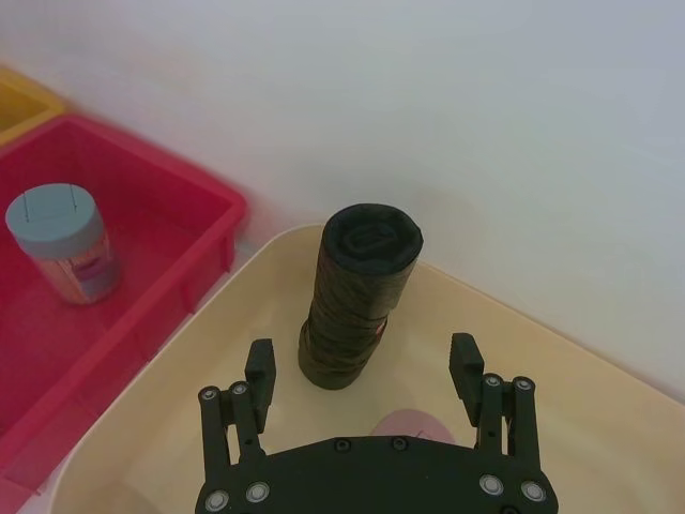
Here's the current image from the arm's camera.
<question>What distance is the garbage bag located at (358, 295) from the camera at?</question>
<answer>Approximately 205 millimetres.</answer>
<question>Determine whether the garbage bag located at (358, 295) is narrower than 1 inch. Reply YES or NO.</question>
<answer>NO</answer>
